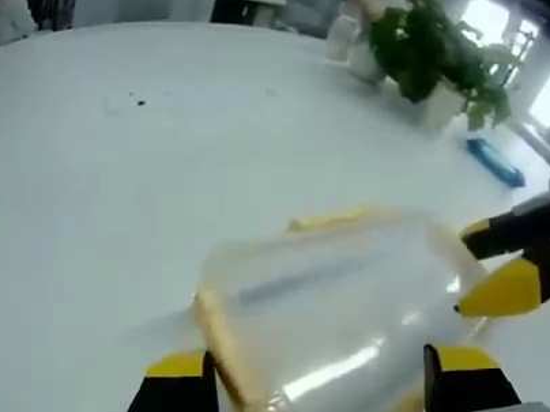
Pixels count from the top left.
how far past the white table at (83, 203) is the potted green plant at (437, 53), depth-wise
No need to be exact. Write numbers in words. -> twenty-four centimetres
Tell me how far into the scene the point at (492, 80) sits, measured from the camera. No need to be exact. Write numbers in words. -> forty-five centimetres
How much distance lies between the potted green plant at (437, 53) and the point at (458, 176), point to point? No need to be exact. Write numbers in words. -> twenty-five centimetres
What's the depth to the point at (149, 135)? No need to be exact. Write numbers in words. -> twenty-nine centimetres
Does the point at (285, 104) fall at a range of less than 23 centimetres from the camera? Write 1 for yes and 0 for no. -> 0
At what distance from the camera does the point at (414, 63) appear? No need to be exact. Write numbers in words. -> forty-nine centimetres
Check whether the distance from the camera to the point at (458, 176) exceeds 88 centimetres. Write 1 for yes and 0 for no. -> 0
